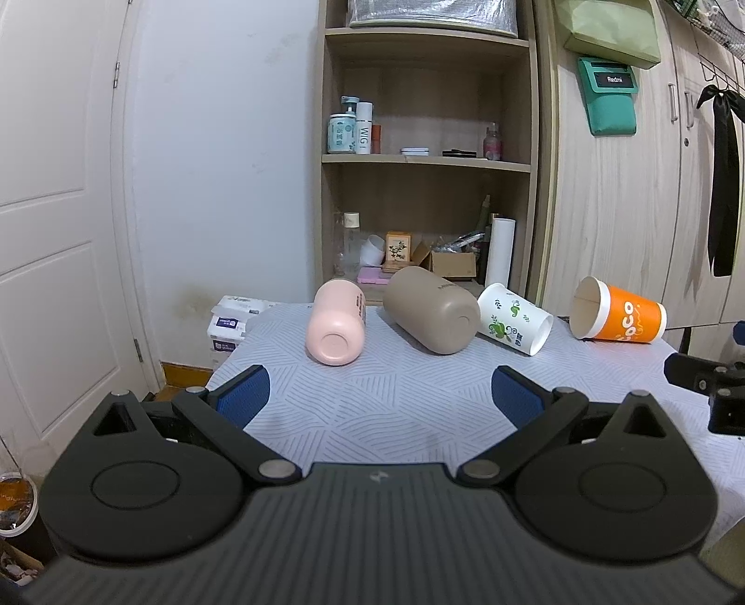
Q: To move the view from the white roll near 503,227 over to the pink bottle near 335,337, should the camera pan right or left?
A: left
Q: If this photo were rotated 90 degrees counterclockwise, would the white roll end up below or above the pink bottle near 335,337?
A: above
Q: In pixel coordinates with the origin at the top-left and y increasing downward, which has the smaller y value: the pink bottle near 335,337 or the white roll?
A: the white roll
